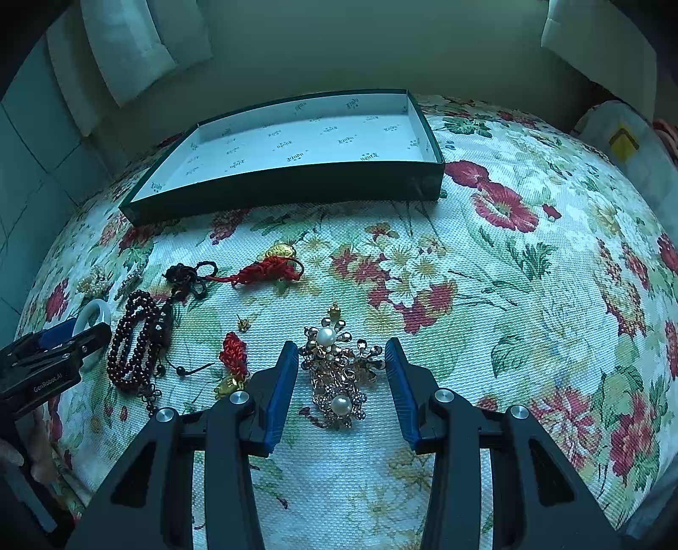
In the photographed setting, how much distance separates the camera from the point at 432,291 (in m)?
0.147

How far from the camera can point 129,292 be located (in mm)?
178

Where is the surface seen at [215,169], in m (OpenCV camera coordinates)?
(-0.153, -0.137, 0.265)

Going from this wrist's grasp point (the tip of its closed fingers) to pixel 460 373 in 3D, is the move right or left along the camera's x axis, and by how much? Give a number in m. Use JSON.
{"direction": "right", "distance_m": 0.060}

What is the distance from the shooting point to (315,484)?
97 millimetres

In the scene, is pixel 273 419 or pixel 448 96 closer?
pixel 273 419

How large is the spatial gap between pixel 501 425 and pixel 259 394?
3.16 inches

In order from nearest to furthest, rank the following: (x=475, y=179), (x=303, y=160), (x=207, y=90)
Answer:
(x=475, y=179)
(x=303, y=160)
(x=207, y=90)

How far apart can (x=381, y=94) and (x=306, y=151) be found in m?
0.148

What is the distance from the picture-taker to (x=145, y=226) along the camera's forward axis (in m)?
0.232

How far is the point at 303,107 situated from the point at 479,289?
0.331 m

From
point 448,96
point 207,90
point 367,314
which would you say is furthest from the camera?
point 207,90

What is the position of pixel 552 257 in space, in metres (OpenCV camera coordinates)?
(0.159, -0.020, 0.148)

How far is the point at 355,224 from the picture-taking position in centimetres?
18.4

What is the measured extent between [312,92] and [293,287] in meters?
0.453

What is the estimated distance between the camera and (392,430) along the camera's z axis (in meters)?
0.109

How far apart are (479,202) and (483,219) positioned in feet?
0.065

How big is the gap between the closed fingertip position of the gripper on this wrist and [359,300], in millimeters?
35

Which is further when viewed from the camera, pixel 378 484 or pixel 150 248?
pixel 150 248

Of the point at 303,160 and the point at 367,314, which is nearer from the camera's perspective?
the point at 367,314

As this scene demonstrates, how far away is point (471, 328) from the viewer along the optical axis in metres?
0.131

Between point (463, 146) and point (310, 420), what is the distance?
0.969 feet

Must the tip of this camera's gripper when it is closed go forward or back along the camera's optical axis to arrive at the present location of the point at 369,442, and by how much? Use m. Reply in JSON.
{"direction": "back", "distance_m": 0.023}

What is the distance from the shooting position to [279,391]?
0.082 metres

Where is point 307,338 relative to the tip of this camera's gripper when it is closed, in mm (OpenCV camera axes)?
(-19, -8, 4)

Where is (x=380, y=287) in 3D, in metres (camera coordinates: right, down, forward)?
(0.023, 0.002, 0.153)

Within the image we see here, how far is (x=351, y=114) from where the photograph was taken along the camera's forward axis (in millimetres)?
304
